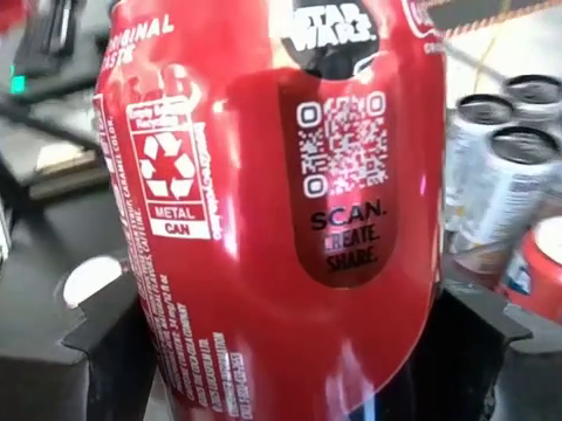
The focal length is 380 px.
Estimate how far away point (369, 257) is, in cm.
6.4
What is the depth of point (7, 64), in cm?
100.4
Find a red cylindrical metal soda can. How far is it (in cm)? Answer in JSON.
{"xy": [271, 97], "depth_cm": 5.5}
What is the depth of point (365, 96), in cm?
5.7
